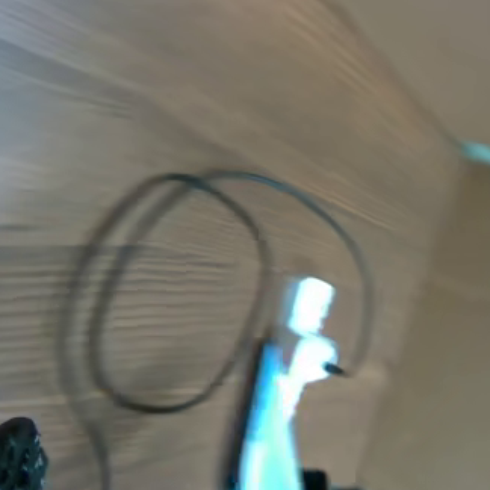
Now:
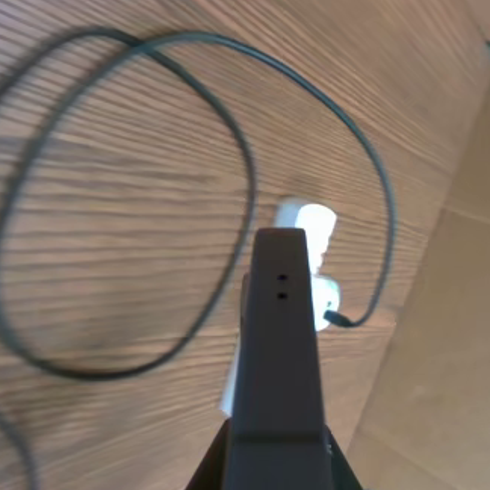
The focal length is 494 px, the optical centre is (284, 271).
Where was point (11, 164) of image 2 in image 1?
[112, 262]
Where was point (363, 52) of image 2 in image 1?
[350, 164]
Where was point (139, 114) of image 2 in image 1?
[192, 224]
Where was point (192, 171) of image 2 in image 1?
[225, 260]
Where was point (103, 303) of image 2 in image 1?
[160, 355]
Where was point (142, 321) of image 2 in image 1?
[185, 369]
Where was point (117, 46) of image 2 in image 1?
[181, 184]
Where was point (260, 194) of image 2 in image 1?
[272, 273]
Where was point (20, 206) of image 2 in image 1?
[116, 289]
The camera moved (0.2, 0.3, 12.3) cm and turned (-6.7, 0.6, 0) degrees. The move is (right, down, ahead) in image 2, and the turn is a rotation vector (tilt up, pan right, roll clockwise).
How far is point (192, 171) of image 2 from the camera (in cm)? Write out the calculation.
Same point in image 1: (225, 260)
Lens distortion: small
Corrected for the turn = (225, 260) rotated by (6.7, -0.6, 0) degrees = (219, 202)
Parallax in y = 202 - 171 = 31 px
Pixels from centre = 202 - 271 = -69 px
Depth = (focal length * move down - pixels from centre * move ahead) / parallax = (494 * 0.3 - (-69) * 12.3) / 31 = (148.2 - (-848.7)) / 31 = 996.9 / 31 = 32.2 cm
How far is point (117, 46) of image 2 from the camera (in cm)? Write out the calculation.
Same point in image 1: (181, 184)
Lens distortion: small
Corrected for the turn = (181, 184) rotated by (6.7, -0.6, 0) degrees = (173, 123)
Parallax in y = 123 - 46 = 77 px
Pixels from centre = 123 - 271 = -148 px
Depth = (focal length * move down - pixels from centre * move ahead) / parallax = (494 * 0.3 - (-148) * 12.3) / 77 = (148.2 - (-1820.4)) / 77 = 1968.6 / 77 = 25.6 cm
